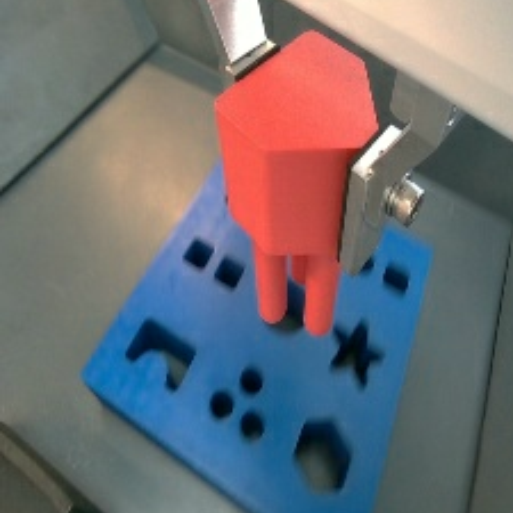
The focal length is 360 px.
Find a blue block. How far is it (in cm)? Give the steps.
Position in the image: (290, 425)
Opposite edges: (156, 262), (393, 419)
Apparent span = sqrt((393 - 156)**2 + (419 - 262)**2) = 284 px
True span ~ 22.4 cm
Distance from the camera = focal length * true span / apparent span = 360 * 22.4 / 284 = 28.4 cm
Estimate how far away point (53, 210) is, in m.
0.398
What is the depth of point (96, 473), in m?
0.290
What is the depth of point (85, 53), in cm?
46.8
